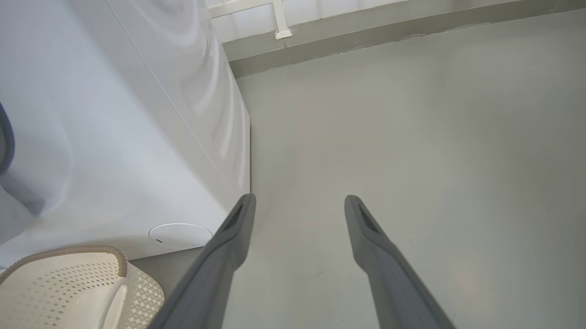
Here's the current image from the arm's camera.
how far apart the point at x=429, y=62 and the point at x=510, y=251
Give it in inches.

About 26 inches.

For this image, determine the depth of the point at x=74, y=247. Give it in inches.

Somewhere near 14 inches.

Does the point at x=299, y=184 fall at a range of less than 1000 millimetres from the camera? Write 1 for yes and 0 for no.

1

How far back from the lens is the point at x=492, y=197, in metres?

The depth is 0.39 metres.

